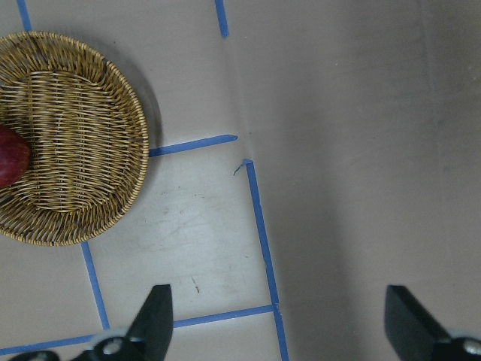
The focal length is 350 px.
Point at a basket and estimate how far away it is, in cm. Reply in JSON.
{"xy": [68, 99], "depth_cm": 43.4}
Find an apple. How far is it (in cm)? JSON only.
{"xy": [13, 147], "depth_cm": 40.0}
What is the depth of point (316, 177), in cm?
44.8
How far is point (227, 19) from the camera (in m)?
0.425
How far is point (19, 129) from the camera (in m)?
0.438
